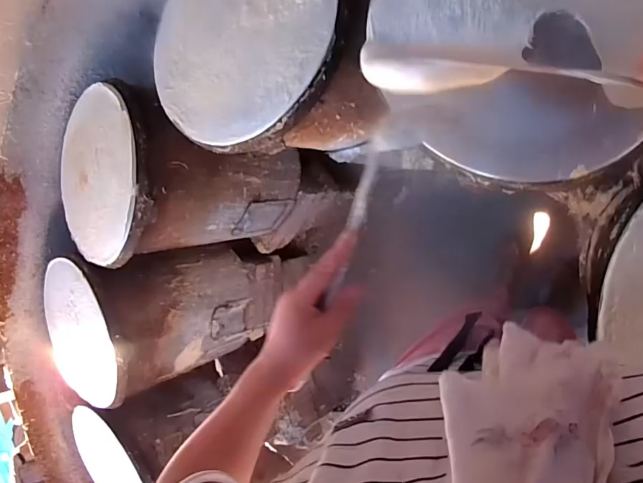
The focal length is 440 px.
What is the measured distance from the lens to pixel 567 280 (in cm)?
114.4

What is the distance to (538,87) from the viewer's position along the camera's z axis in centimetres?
39.0

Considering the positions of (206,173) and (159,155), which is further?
(206,173)

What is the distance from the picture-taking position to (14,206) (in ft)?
3.118

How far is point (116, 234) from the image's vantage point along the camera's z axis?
0.782 metres

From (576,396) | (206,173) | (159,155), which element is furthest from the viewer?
(206,173)

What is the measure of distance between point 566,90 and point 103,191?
795mm

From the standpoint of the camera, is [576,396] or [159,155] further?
[159,155]

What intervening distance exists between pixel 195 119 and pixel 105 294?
1.509 feet

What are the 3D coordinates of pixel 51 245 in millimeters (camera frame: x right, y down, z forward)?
(-763, 25, 1068)

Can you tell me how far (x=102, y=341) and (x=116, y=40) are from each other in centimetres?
71.3

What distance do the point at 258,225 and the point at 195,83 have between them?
1.636 ft

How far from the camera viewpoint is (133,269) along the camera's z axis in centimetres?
93.2

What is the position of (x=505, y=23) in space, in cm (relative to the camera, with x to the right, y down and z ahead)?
(19.4, -23.2, 39.7)

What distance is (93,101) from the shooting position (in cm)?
79.0

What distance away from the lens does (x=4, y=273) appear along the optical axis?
3.206ft

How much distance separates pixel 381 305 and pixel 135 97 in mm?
1022

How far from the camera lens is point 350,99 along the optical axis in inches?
25.76

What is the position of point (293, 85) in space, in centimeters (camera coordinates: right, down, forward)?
(-4.0, -20.4, 55.3)

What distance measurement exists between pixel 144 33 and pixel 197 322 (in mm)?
742

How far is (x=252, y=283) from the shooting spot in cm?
126.3

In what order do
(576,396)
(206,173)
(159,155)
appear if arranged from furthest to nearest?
(206,173) → (159,155) → (576,396)
